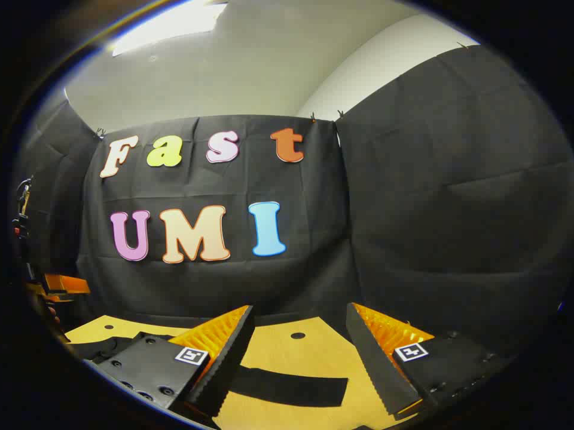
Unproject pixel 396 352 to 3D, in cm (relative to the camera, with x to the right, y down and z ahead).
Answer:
(5.1, 7.0, 5.8)

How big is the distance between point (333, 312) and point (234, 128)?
1384 mm

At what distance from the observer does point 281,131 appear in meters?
1.164

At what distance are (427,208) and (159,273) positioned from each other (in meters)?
1.256

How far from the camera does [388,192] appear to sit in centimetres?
81.8

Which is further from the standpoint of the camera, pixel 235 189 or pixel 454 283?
pixel 235 189

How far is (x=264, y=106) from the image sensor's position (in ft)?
8.262

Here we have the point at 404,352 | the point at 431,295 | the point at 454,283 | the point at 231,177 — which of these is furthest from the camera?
the point at 231,177

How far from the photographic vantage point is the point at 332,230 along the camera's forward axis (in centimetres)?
103.4

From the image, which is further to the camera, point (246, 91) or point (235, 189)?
point (246, 91)

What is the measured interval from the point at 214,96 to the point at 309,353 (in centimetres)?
304.5

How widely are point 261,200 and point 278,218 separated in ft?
0.470

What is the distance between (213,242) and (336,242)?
0.649 m

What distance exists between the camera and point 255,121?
1153 mm

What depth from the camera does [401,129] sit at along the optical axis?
0.722 meters

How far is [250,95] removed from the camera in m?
2.250

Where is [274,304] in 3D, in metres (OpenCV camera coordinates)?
(-0.068, 0.512, 0.901)

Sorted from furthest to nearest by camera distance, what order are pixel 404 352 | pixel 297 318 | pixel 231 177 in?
1. pixel 231 177
2. pixel 297 318
3. pixel 404 352

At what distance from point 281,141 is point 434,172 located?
0.876 m

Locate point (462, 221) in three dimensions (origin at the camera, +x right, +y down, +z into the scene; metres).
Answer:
(0.604, 0.006, 0.481)

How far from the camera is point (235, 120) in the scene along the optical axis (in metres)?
1.127

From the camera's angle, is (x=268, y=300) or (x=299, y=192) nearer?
(x=268, y=300)

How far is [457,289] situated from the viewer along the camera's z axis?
454 millimetres
